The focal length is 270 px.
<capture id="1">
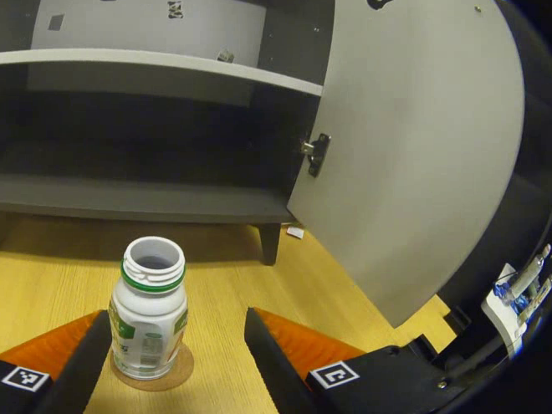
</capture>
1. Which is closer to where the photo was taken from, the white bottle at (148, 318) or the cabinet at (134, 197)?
white bottle
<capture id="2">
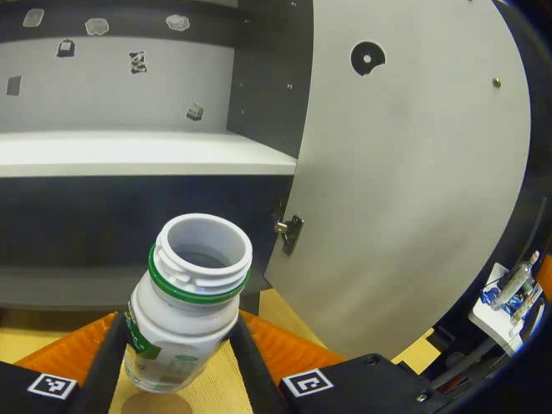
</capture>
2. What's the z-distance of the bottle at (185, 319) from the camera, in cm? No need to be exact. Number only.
9
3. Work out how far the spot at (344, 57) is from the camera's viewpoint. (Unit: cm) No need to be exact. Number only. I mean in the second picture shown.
26
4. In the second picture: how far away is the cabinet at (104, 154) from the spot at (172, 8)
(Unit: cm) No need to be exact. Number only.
42
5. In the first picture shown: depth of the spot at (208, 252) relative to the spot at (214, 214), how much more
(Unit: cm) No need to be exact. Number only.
11
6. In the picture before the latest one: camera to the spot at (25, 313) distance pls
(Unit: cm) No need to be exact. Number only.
18
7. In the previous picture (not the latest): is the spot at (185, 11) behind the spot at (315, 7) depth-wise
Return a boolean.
True
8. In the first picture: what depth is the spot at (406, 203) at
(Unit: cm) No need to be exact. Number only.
24
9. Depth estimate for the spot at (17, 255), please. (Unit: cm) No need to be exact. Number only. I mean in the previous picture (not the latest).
24
